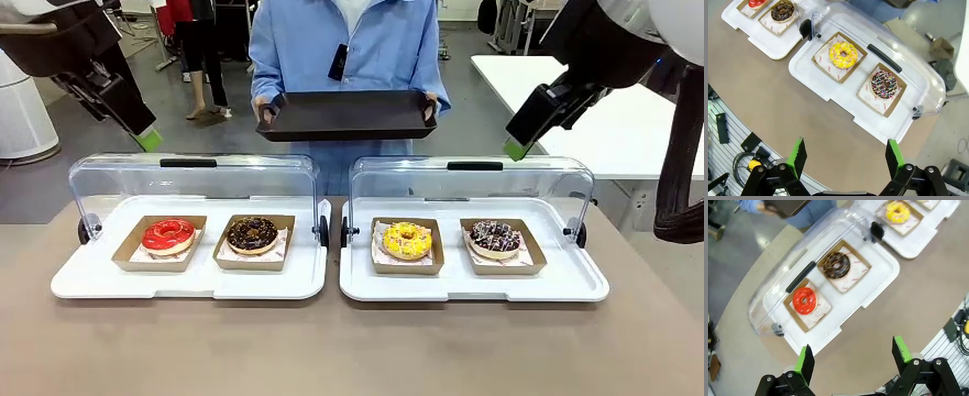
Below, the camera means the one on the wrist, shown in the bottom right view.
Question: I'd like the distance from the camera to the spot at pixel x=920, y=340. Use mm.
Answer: 425

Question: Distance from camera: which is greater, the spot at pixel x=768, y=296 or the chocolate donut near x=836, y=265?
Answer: chocolate donut near x=836, y=265

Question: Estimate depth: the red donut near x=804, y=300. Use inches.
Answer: 19.7

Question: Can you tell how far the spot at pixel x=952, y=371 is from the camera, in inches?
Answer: 19.5

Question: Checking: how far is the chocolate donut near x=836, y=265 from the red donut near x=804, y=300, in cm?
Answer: 15.9

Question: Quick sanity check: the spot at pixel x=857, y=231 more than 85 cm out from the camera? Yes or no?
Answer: No

